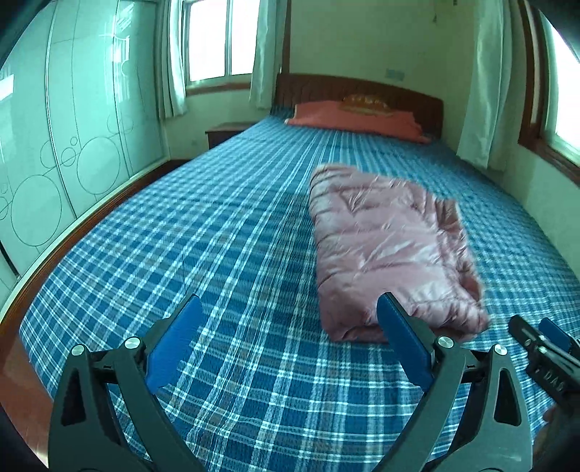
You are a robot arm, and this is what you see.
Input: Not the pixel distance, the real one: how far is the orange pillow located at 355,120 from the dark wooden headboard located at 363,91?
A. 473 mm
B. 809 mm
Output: A
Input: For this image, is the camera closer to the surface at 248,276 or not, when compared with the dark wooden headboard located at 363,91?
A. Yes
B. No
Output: A
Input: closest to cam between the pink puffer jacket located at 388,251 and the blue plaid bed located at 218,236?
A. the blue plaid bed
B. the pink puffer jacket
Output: B
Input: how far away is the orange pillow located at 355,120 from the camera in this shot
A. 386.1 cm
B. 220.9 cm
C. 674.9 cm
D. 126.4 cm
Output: D
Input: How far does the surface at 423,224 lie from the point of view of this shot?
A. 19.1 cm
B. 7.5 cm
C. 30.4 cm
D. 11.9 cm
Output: C
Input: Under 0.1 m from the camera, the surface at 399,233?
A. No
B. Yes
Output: A
